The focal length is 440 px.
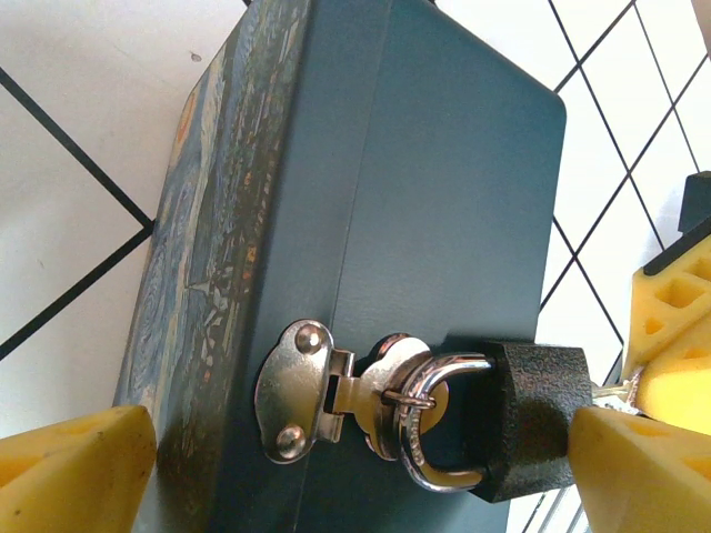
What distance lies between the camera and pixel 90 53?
16.6 cm

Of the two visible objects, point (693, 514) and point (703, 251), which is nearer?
point (693, 514)

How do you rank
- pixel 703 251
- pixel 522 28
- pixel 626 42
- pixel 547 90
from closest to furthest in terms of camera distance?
pixel 547 90, pixel 703 251, pixel 522 28, pixel 626 42

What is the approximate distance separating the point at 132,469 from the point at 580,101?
35.6 cm

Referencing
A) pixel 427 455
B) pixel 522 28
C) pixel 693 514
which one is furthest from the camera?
pixel 522 28

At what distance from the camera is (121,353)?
173 mm

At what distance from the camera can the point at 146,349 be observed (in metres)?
0.135

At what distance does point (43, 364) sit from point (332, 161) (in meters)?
0.148

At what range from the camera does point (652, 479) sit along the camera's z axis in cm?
6.9

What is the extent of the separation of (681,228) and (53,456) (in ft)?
0.700

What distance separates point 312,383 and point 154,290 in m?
0.093

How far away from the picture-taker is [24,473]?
0.212 feet

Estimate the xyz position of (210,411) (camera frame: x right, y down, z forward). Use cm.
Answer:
(-2.5, 2.5, 7.5)

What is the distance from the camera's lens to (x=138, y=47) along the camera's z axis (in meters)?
0.174

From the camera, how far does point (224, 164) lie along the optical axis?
99 mm

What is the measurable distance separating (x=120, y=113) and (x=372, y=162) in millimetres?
137

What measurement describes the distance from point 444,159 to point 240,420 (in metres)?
0.063

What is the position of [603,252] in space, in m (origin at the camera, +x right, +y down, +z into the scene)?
(0.195, -0.013, 0.339)

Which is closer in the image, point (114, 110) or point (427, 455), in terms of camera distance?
point (427, 455)

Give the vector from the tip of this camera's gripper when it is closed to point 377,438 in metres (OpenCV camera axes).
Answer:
(0.003, -0.004, -0.015)

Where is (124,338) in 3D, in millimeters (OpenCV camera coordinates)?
(-91, 27, 174)

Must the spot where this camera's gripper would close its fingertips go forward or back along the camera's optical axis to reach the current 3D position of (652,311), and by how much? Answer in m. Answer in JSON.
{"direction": "forward", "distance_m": 0.034}

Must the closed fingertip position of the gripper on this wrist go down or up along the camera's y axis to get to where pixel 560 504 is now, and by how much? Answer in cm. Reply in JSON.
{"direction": "down", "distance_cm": 13.7}

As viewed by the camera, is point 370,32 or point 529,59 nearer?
point 370,32

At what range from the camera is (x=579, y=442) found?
90 millimetres

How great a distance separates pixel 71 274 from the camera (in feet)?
0.538

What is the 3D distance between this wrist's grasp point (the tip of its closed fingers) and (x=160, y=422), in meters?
0.046
